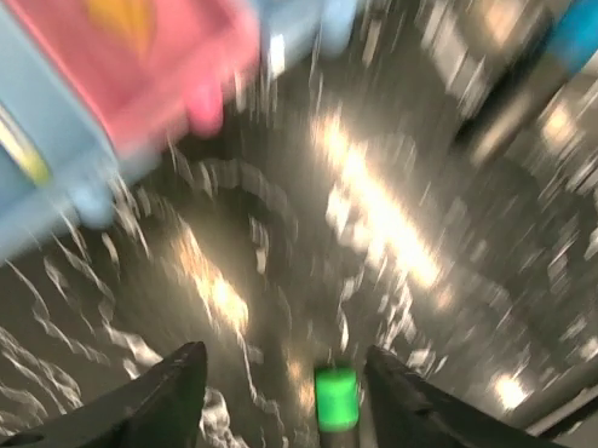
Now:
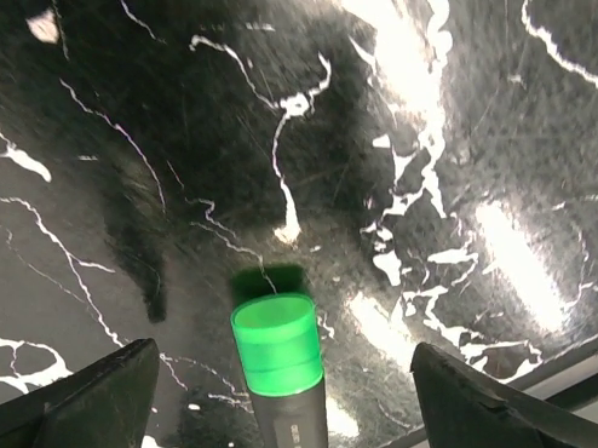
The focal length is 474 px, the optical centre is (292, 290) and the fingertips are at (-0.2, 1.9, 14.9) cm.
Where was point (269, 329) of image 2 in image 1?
[334, 386]
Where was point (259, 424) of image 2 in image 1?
out of view
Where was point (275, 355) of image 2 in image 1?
[334, 404]
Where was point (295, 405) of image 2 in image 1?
[344, 436]
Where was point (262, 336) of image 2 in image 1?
[330, 389]
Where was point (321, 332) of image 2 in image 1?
[357, 397]
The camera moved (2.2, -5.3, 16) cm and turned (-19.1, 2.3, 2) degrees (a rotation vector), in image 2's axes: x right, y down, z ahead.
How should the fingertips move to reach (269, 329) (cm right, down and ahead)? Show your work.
In image 1: (334, 386)
Lens distortion: small
Without the rotation = (334, 386) rotated by (19.1, -2.3, -2) degrees = (315, 225)
Disparity in y = 225 − 329 = -104 px
Pixels from centre = 225 − 290 = -65 px
Depth = (focal length × move down − pixels from centre × move ahead) ÷ disparity = (474 × (-5.3) − (-65) × 16) ÷ (-104) = (-2512.2 − (-1040)) ÷ (-104) = -1472.2 ÷ (-104) = 14.2 cm
Right of the camera = (x − centre x) × depth ÷ focal length = (269 − 292) × 14.2 ÷ 474 = -0.7 cm
Down from the camera = (y − centre y) × depth ÷ focal length = (329 − 290) × 14.2 ÷ 474 = 1.2 cm
Offset = (right, down, depth) − fingertips = (-0.7, 1.2, 14.2) − (-0.2, 1.9, 14.9) = (-0.5, -0.7, -0.7) cm
Would the fingertips close on that exact spot? maybe
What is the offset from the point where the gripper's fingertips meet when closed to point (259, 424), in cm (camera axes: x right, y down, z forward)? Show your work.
In image 1: out of view, so can't triangulate
Depth by eye ≈ 18.1 cm
Right of the camera = (x − centre x) × depth ÷ focal length = (259 − 292) × 18.1 ÷ 474 = -1.3 cm
Down from the camera = (y − centre y) × depth ÷ focal length = (424 − 290) × 18.1 ÷ 474 = 5.1 cm
Offset = (right, down, depth) − fingertips = (-1.3, 5.1, 18.1) − (-0.2, 1.9, 14.9) = (-1.1, 3.2, 3.2) cm
Would the fingertips close on that exact spot? no
